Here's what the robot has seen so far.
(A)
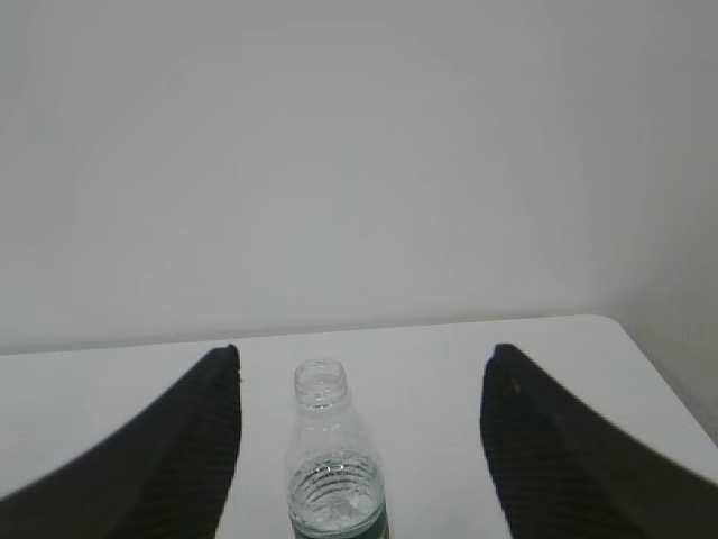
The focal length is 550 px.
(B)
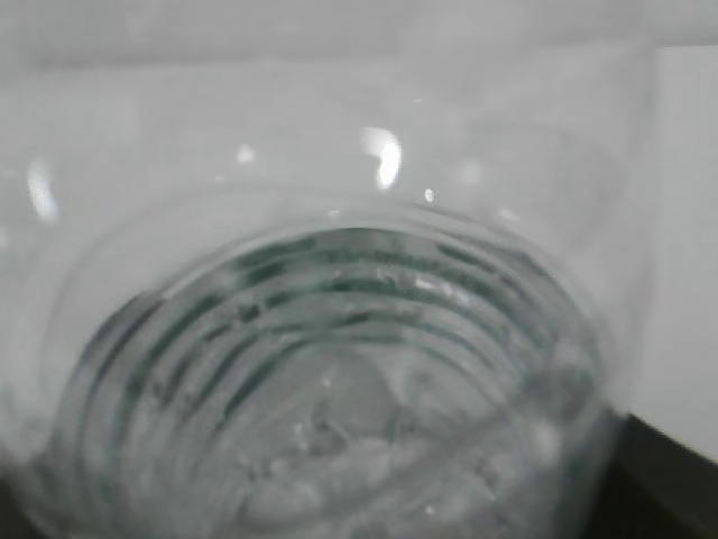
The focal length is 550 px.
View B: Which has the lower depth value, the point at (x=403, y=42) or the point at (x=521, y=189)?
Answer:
The point at (x=521, y=189)
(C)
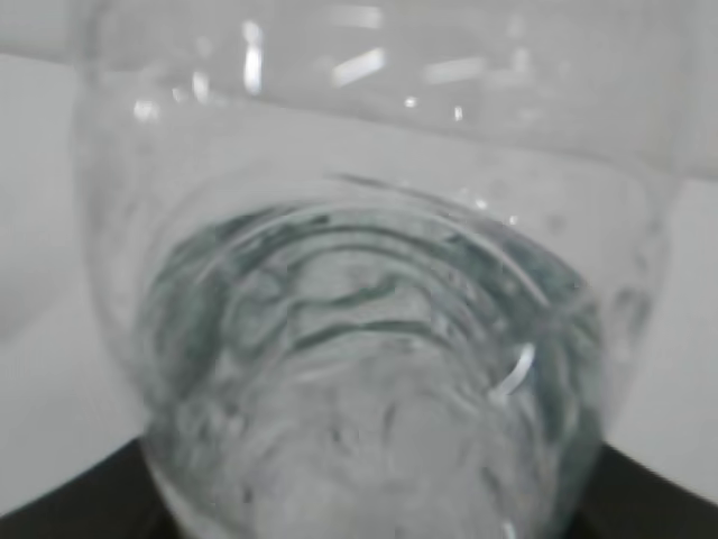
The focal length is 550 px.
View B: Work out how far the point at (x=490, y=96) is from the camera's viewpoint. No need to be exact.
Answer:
Approx. 31 cm
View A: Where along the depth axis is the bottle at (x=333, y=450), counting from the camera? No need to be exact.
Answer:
Approx. 32 cm
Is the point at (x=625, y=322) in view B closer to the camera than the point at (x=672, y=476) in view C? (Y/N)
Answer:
Y
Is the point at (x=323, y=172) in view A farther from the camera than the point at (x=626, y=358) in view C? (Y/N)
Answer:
Y
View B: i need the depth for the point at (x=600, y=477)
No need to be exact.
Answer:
Approx. 8 cm
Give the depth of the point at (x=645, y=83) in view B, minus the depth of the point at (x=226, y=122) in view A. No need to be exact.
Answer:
-24 cm
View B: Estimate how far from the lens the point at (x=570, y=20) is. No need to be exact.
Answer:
Approx. 35 cm
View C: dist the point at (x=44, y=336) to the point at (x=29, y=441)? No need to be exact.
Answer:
Approx. 7 cm
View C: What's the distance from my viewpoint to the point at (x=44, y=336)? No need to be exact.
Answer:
Approx. 28 cm
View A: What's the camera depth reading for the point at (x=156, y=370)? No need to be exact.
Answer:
Approx. 62 cm
